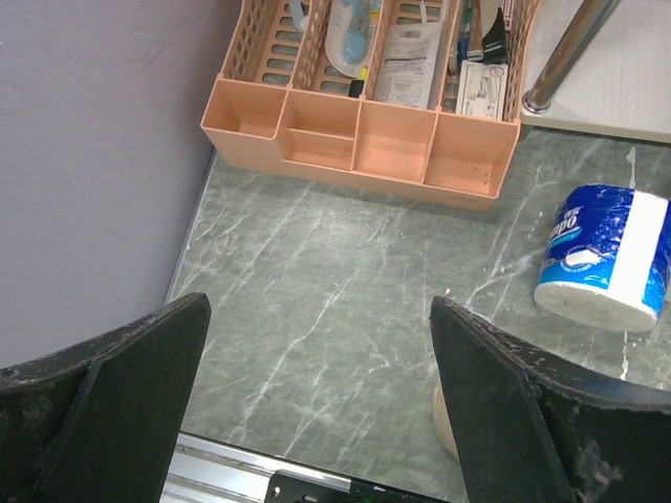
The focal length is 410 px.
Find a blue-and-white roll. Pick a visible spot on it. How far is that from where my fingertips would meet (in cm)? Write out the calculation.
Where the fingertips would meet: at (337, 306), depth ≈ 14.9 cm
Blue-and-white roll: at (607, 257), depth ≈ 35.5 cm
Forward = object depth − fingertip depth = 35.5 − 14.9 = 20.6 cm
Right of the fingertips ≈ 23.7 cm
Down from the fingertips ≈ -1.6 cm
Total distance = √(forward² + right² + down²) = √(20.6² + 23.7² + (-1.6)²) = 31.4 cm
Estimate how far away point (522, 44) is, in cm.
45.2
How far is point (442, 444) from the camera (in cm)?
41.8
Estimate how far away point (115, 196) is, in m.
0.382
